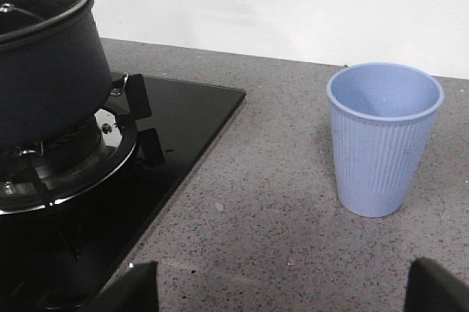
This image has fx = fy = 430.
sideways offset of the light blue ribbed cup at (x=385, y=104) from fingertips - Right 8.3 centimeters.
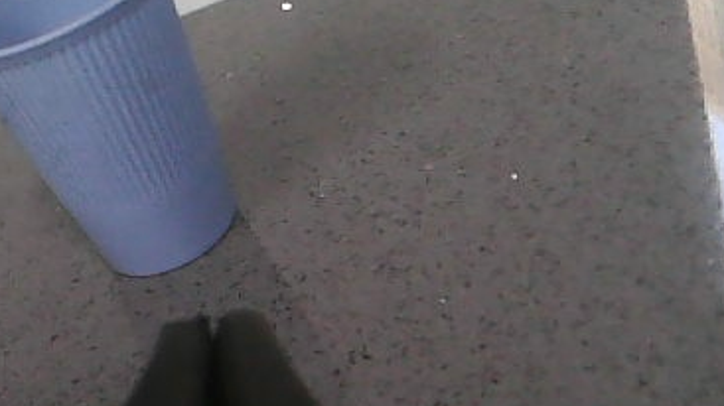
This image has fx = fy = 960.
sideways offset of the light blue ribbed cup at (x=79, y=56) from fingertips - Left 4.3 centimeters.
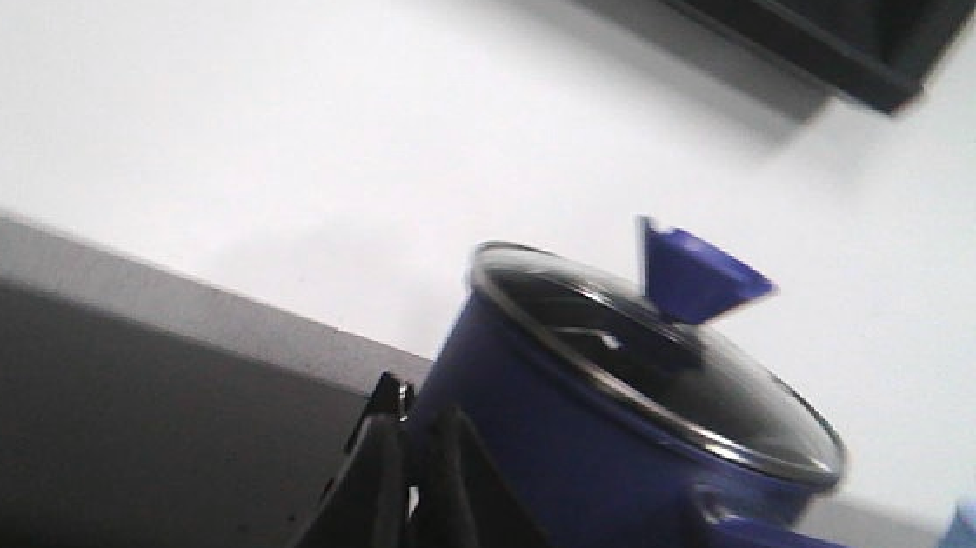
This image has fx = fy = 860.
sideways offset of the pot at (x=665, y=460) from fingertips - Right 8.6 centimeters.
